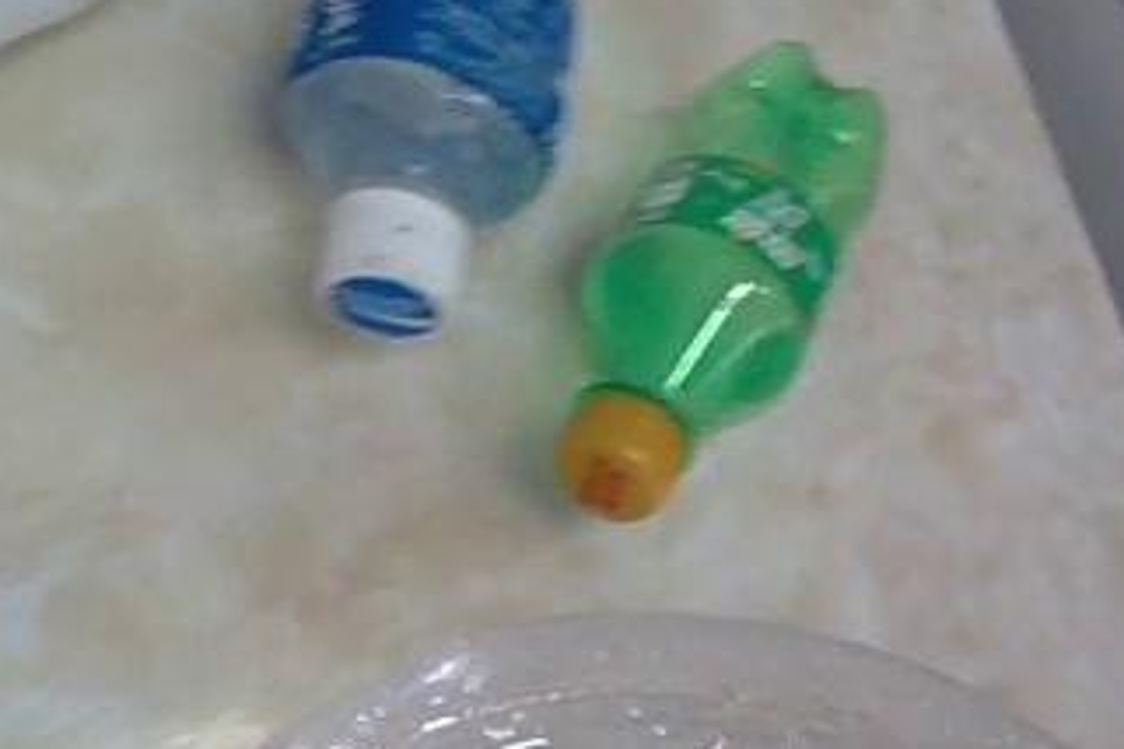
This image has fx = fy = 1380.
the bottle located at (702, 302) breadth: 5 cm
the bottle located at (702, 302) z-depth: 34 cm
